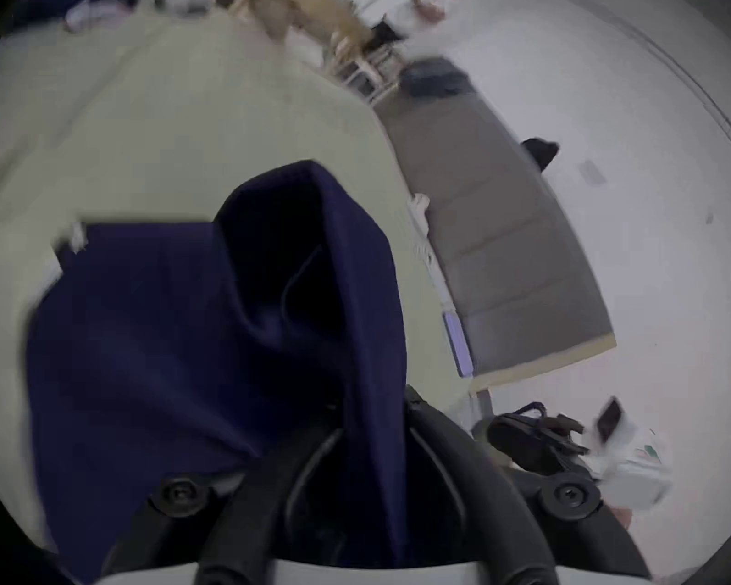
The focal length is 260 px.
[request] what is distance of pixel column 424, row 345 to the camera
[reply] 0.51m.
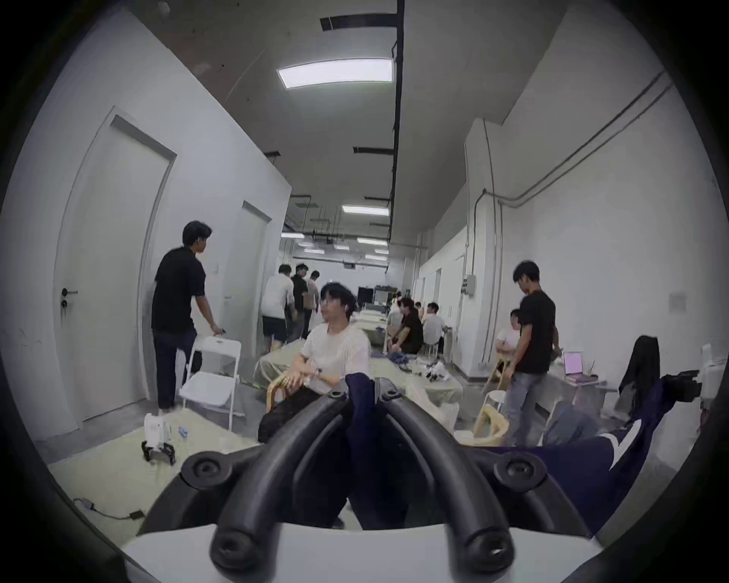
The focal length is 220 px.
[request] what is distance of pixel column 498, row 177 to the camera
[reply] 3.22m.
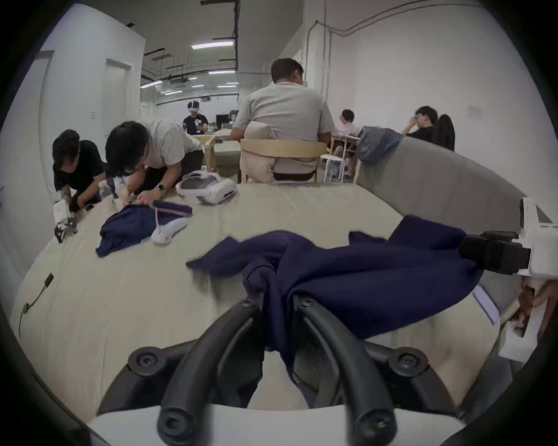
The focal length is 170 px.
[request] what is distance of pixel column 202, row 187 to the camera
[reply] 0.67m.
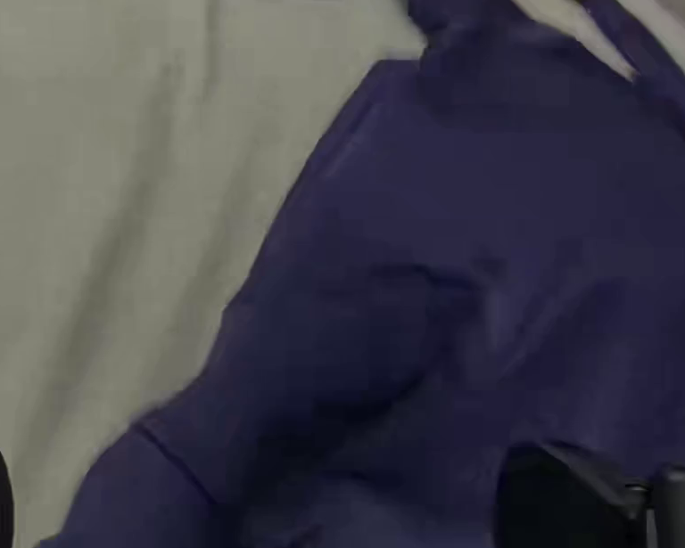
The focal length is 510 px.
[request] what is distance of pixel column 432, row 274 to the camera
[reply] 0.23m.
